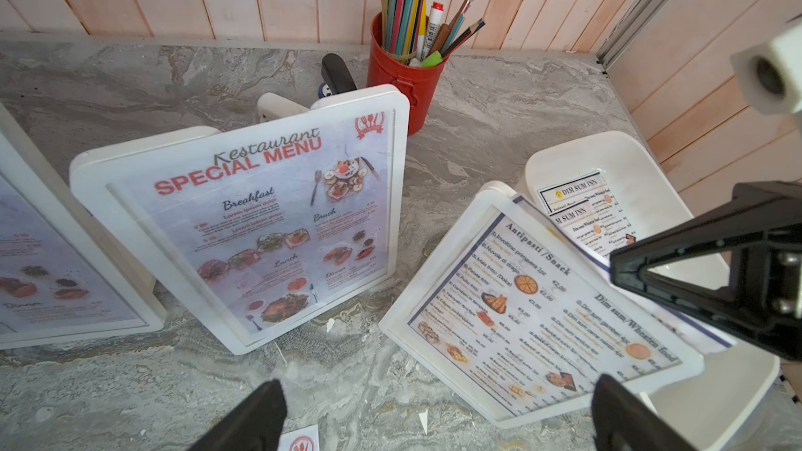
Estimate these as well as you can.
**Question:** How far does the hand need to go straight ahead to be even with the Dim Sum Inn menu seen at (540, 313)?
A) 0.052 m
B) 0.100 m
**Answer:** B

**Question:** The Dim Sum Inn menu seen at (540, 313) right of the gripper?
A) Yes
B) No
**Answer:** A

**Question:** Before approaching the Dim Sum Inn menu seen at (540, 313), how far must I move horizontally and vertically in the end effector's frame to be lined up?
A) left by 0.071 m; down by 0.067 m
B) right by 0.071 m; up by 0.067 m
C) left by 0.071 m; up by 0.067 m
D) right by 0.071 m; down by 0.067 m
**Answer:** D

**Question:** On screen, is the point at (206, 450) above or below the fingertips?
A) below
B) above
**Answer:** A

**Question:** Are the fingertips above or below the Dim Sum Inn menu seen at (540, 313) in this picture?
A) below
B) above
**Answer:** A

